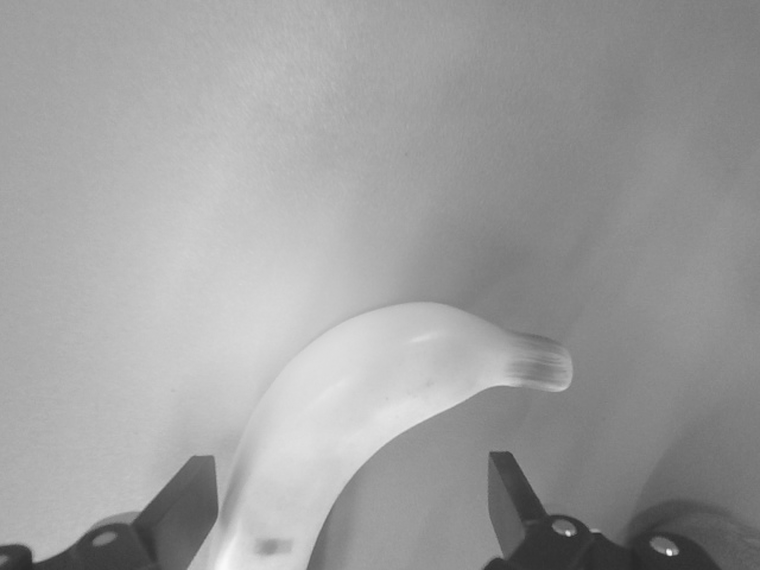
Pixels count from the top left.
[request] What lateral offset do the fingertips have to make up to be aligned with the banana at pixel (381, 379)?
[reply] 0.010 meters right
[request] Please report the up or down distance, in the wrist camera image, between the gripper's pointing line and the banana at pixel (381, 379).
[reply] 0.038 meters up
